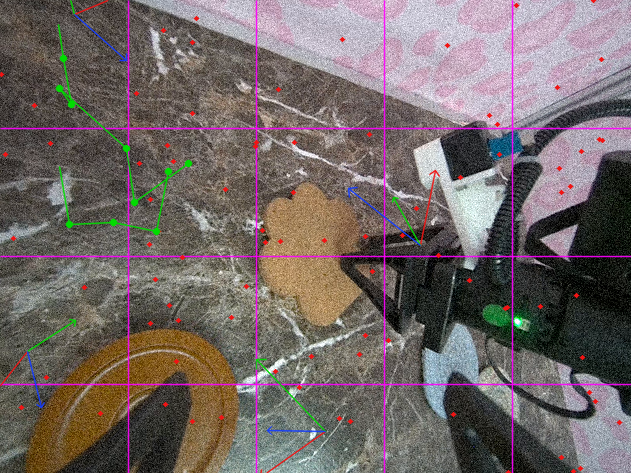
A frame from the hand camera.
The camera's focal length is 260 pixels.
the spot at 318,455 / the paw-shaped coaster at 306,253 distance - 0.161m
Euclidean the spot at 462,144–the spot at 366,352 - 0.198m
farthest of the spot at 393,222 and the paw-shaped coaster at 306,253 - The spot at 393,222
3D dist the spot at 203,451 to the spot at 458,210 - 0.231m
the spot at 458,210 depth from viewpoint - 0.183m
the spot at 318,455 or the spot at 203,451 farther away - The spot at 318,455
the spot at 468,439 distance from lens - 0.081m
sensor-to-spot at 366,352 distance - 0.270m
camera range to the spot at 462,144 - 0.175m
